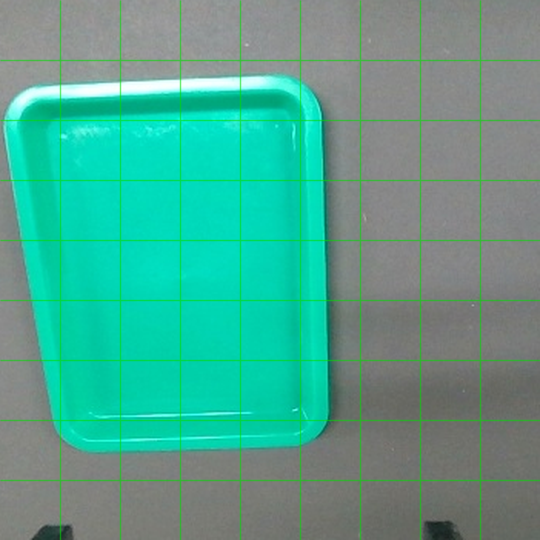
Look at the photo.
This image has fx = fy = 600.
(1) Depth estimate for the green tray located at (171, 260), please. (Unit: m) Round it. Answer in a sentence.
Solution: The camera is 0.55 m from the green tray located at (171, 260).
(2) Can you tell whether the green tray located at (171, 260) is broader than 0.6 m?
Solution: no
